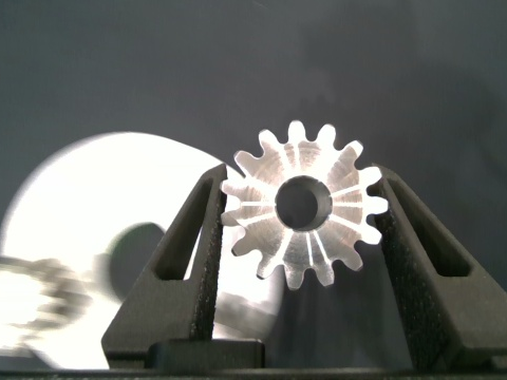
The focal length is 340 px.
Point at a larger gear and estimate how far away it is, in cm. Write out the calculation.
Pixel: (304, 164)
Endpoints: (240, 205), (387, 205)
Size in pixels = 387 - 240 = 147 px
Physical size ~ 4.2 cm
Distance from the camera = focal length * physical size / size in pixels = 340 * 4.2 / 147 = 9.7 cm
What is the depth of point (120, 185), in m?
0.181
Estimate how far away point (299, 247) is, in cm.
9.7
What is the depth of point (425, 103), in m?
0.189
